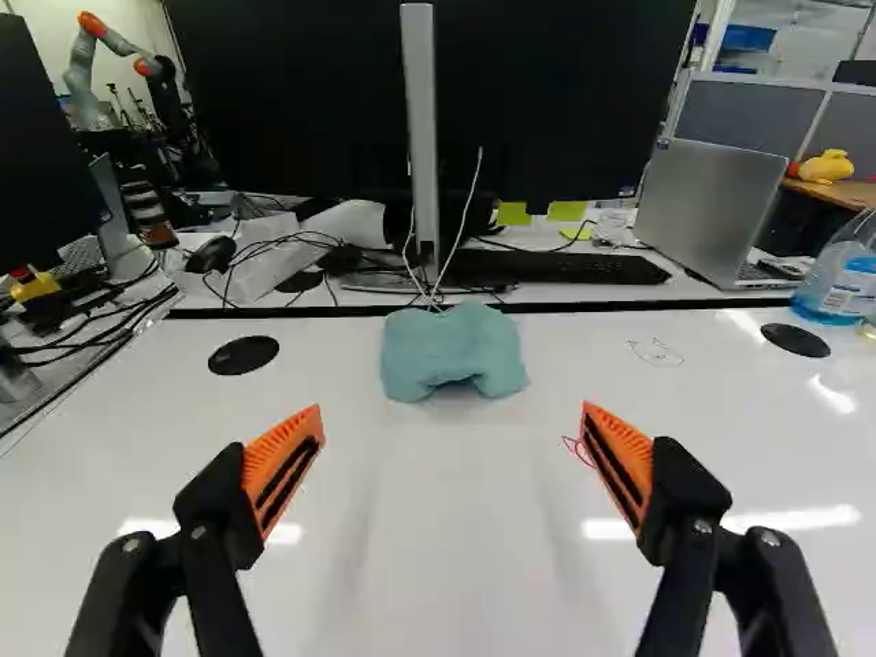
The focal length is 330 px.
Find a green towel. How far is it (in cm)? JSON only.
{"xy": [467, 342], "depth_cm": 45.0}
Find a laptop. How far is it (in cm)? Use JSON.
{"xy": [706, 192], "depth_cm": 61.3}
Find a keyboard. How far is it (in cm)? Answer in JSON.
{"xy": [472, 266], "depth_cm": 62.3}
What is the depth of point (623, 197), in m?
0.635
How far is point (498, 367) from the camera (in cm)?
40.0
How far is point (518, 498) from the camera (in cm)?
29.5
